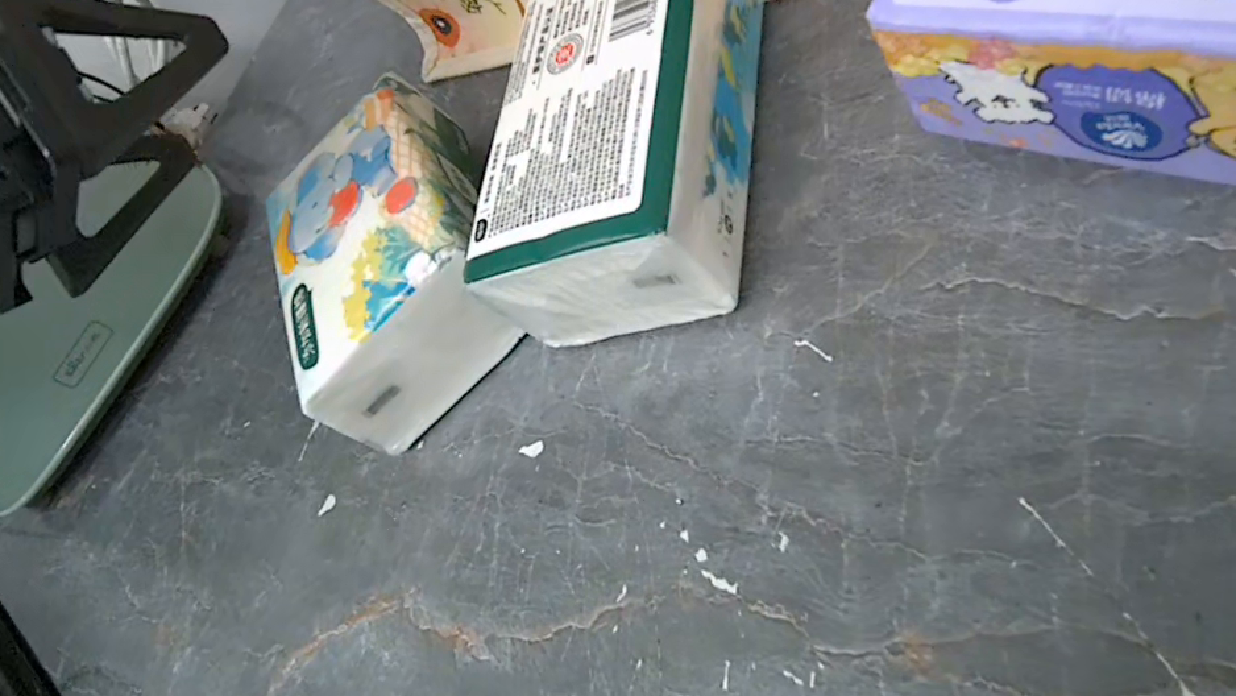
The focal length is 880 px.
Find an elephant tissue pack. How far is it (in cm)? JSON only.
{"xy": [374, 207], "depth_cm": 36.5}
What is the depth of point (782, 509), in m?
0.266
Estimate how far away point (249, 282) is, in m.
0.532
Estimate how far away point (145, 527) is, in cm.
47.2
